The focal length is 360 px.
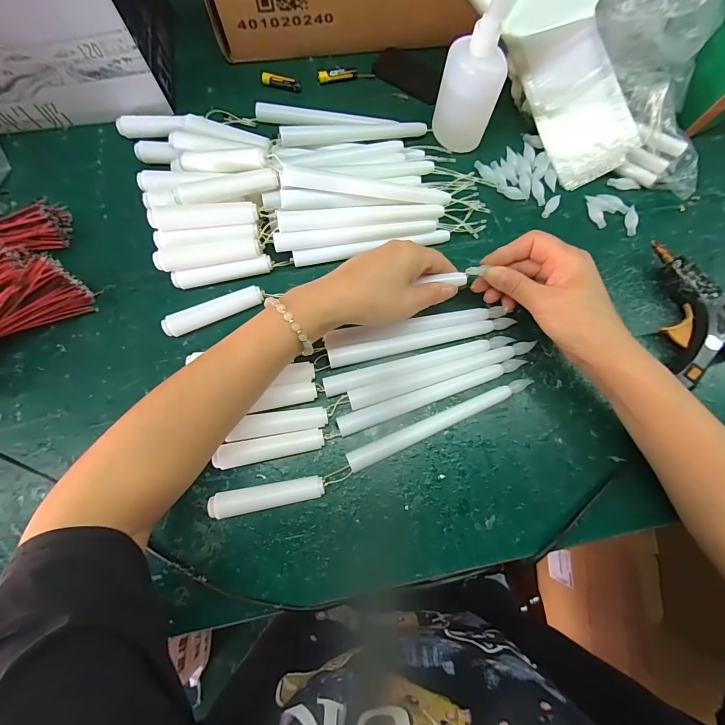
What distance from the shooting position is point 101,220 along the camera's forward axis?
35.4cm

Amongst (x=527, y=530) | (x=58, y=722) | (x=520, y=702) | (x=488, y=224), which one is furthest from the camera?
(x=488, y=224)

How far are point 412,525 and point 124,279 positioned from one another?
34.1 centimetres

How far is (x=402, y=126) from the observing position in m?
0.369

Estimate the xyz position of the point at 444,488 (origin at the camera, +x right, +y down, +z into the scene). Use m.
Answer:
(0.069, 0.105, 0.302)

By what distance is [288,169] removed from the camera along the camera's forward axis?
30.3cm

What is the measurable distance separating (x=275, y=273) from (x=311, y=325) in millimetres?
124

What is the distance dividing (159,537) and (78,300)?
8.68 inches

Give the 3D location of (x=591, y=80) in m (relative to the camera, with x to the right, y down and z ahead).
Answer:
(0.211, -0.260, 0.334)

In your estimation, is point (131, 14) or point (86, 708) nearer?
point (86, 708)

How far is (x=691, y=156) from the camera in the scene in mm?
349

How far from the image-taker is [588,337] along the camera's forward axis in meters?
0.260

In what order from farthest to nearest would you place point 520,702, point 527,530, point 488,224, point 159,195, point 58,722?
point 488,224 → point 159,195 → point 527,530 → point 520,702 → point 58,722

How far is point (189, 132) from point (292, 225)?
0.142 m

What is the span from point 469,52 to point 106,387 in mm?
419

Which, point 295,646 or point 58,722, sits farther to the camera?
point 295,646

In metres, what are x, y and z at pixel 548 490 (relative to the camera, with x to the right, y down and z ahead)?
(0.155, 0.107, 0.300)

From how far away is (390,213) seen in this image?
0.335 meters

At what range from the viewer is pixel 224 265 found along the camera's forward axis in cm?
32.8

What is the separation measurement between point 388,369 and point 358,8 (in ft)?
1.196

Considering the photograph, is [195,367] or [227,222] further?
[227,222]

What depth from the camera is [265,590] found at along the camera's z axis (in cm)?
28.4

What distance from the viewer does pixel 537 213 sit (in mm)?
360
